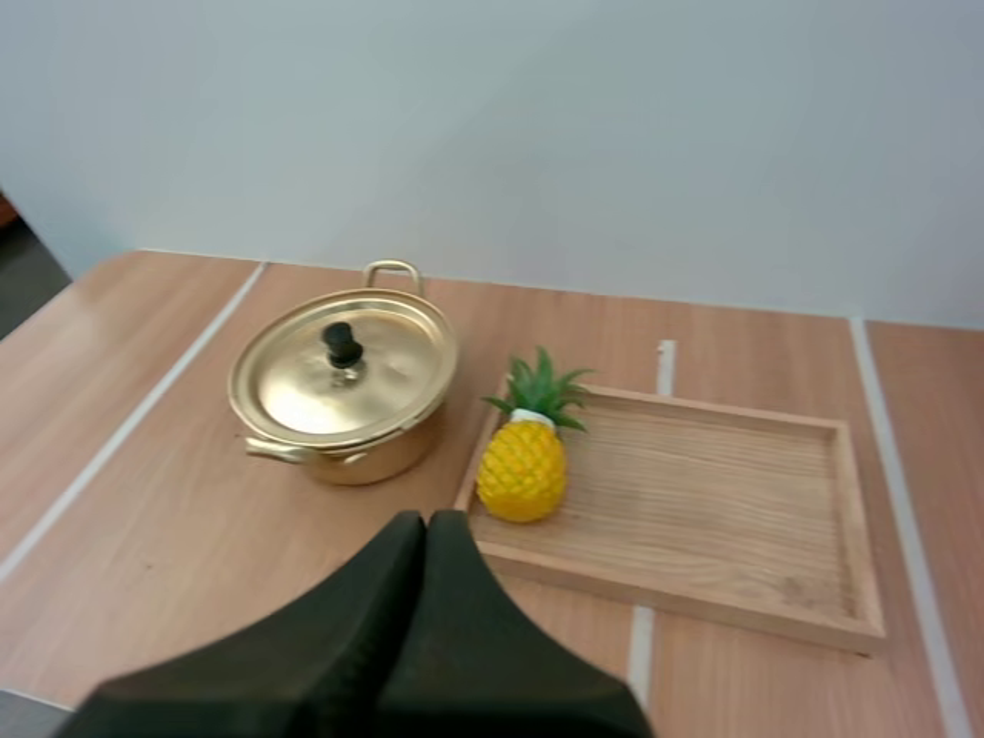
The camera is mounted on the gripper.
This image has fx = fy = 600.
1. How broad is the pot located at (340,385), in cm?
~17.7 cm.
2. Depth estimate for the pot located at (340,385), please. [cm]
~43.8 cm.
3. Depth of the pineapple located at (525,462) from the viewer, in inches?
~15.2 in.
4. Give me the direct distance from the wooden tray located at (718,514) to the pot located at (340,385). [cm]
~28.4 cm.
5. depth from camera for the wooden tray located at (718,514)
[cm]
~41.2 cm.
